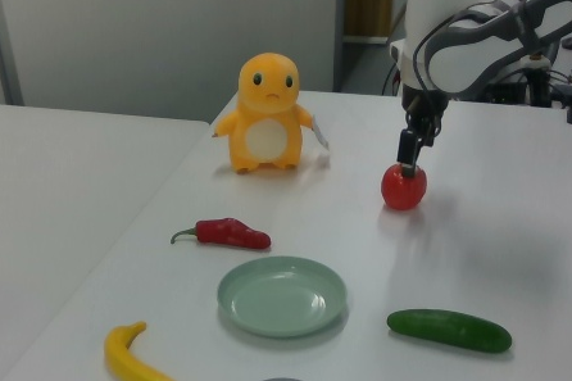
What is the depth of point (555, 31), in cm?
98.1
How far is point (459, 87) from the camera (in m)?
1.09
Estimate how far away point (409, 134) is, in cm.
127.9
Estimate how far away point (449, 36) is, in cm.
107.2
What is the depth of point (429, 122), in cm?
130.7
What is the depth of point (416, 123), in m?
1.29
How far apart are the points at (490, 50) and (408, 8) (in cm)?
18.2
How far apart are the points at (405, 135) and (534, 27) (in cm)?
31.3
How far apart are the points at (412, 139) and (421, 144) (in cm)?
4.1
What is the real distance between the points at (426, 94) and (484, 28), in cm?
21.4
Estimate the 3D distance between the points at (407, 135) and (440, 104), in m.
0.07
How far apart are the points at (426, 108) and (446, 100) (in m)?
0.04
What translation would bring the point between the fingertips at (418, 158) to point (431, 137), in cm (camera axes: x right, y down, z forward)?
2.5, -3.8, 0.8
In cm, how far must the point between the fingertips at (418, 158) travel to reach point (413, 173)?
5.1
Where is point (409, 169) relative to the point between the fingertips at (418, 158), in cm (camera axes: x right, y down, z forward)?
-2.8, 2.8, -4.5
